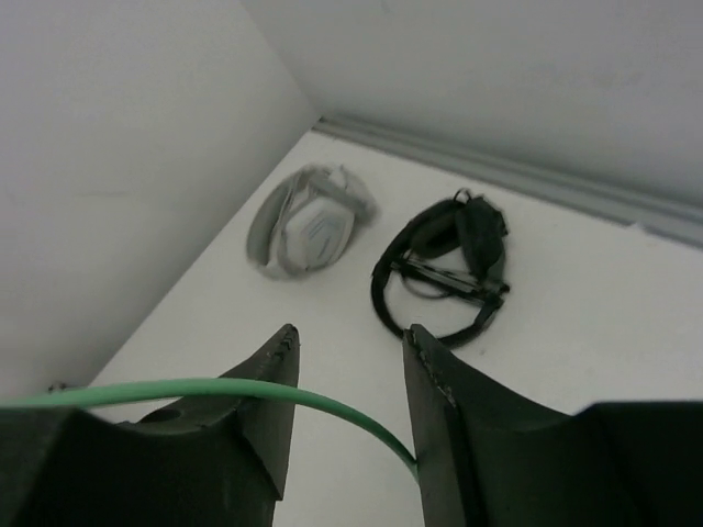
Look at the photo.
Relative to the camera, the spot at (178, 75) is deeper than the spot at (445, 187) by 16 cm.
The camera's distance to the spot at (470, 88) comes out to 58 cm.
Measured from the camera, the spot at (367, 226) is 66 cm away.
Compared with the spot at (648, 309), the spot at (79, 286) is farther from the lens by 39 cm.
A straight line from the spot at (536, 293) to the spot at (648, 309) would be 11 cm long.
The depth of the spot at (536, 293) is 49 cm.
The 3D distance between the spot at (367, 226) and the spot at (178, 75) comes to 47 cm.
